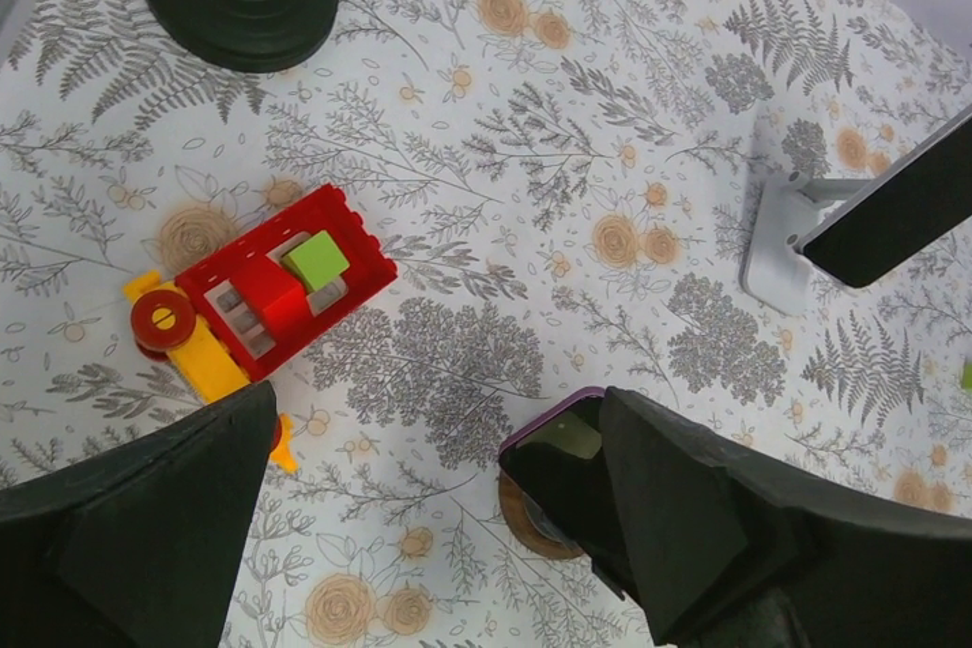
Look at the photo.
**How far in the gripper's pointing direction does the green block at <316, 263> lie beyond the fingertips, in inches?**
5.8in more.

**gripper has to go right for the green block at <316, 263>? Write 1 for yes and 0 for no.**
0

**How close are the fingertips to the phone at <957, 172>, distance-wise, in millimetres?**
roughly 410mm

